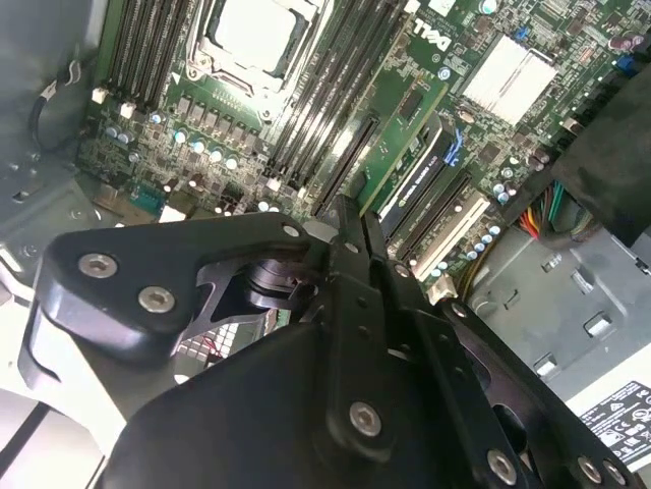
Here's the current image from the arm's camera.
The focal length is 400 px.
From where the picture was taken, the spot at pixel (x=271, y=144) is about 12 in away.
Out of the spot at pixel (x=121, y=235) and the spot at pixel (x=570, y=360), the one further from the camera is the spot at pixel (x=570, y=360).
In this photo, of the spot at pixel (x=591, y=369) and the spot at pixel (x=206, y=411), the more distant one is the spot at pixel (x=591, y=369).
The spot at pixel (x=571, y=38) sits 10 in from the camera.
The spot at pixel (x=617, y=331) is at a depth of 8 in.
